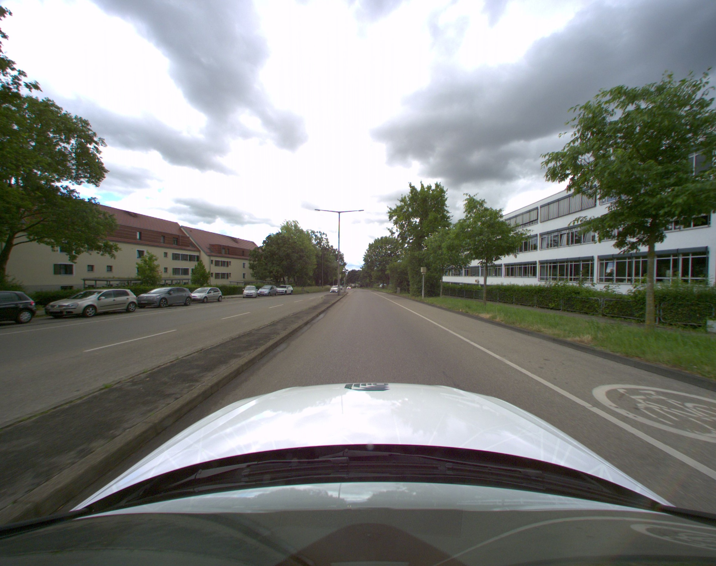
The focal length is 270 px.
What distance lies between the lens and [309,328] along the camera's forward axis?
31.0 feet

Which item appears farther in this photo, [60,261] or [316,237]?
[316,237]

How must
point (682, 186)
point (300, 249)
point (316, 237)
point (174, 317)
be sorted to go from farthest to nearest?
point (316, 237) > point (300, 249) > point (174, 317) > point (682, 186)

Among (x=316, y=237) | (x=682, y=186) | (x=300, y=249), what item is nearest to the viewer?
(x=682, y=186)

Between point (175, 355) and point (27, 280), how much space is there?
141 ft

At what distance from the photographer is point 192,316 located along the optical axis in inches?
547

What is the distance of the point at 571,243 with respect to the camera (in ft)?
120

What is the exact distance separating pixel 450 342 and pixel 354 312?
320 inches

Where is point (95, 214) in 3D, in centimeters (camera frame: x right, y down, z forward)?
(-2449, -605, 2458)

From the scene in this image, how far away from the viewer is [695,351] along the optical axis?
463 cm

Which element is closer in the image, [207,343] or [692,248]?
[207,343]

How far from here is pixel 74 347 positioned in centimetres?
710

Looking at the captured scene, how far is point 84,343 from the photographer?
753 cm

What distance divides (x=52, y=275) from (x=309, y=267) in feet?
126

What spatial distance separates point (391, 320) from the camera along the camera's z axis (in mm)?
11433

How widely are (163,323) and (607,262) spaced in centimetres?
3630

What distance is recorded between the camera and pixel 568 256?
1240 inches

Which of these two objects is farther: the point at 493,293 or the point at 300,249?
the point at 300,249

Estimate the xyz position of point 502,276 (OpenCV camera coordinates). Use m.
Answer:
(24.10, -0.91, 46.40)

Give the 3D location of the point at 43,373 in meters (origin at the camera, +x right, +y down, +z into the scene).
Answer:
(-5.85, 1.66, 4.90)

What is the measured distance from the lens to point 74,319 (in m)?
13.7

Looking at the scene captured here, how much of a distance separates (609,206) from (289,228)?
5820 centimetres

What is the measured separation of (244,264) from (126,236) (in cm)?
2903
